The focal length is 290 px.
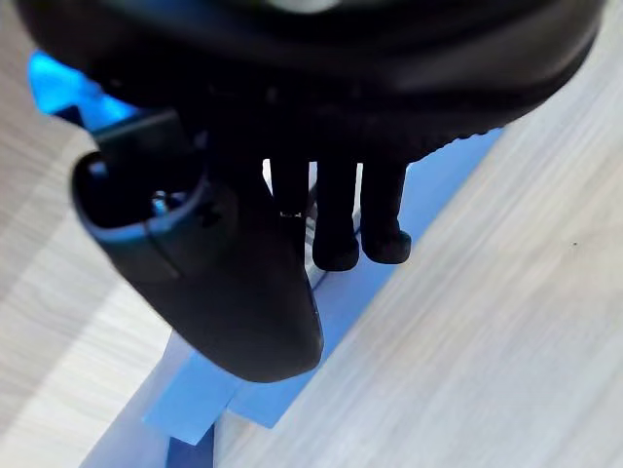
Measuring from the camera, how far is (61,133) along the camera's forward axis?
0.452m

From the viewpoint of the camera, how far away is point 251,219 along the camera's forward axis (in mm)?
53

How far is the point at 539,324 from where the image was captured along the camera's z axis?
0.130m

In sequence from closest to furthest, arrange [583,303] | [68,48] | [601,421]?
[68,48]
[601,421]
[583,303]

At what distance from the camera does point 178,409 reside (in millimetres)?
156

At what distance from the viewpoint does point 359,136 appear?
0.201 ft

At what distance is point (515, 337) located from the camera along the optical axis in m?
0.132

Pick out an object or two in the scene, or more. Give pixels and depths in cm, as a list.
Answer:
- folder (204, 395): 16.0 cm

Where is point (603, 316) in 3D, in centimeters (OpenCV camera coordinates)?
(11.6, 3.2, 11.7)

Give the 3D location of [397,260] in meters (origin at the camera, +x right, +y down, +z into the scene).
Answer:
(0.035, 0.010, 0.128)

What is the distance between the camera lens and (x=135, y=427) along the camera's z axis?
10.18 inches

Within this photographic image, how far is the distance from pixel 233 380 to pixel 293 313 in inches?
4.76

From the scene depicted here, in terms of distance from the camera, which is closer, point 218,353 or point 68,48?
point 68,48

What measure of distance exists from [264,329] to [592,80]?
0.747ft

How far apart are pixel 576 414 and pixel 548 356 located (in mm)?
22

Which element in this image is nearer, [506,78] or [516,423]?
[506,78]

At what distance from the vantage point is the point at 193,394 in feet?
0.517

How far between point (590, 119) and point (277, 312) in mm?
197
